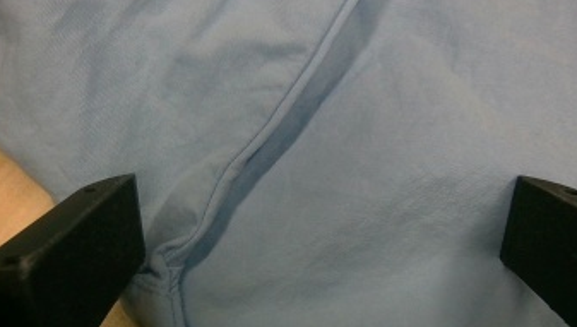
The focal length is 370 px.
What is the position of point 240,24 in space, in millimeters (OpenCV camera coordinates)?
(-14, -41, 110)

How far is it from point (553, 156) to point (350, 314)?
0.226 ft

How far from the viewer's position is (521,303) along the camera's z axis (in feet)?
0.324

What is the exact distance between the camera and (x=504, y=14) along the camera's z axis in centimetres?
11.3

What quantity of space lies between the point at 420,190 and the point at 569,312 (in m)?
0.039

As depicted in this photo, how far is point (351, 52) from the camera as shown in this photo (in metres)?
0.111

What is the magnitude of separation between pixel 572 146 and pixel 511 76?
0.025 meters

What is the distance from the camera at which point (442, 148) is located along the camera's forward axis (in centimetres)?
9.8

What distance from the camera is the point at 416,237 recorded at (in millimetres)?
99

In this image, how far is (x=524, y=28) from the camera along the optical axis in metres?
0.113

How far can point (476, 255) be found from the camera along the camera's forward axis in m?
0.099

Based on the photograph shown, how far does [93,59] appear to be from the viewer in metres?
0.107

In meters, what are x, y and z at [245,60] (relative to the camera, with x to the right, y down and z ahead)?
(-0.012, -0.030, 0.108)

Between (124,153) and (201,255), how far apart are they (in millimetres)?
36

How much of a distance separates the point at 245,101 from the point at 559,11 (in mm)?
102

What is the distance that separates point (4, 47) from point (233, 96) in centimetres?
7.1

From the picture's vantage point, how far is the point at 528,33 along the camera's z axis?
11.2 cm

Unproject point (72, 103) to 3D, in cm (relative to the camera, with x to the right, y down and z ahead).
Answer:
(-6.0, -1.7, 10.3)
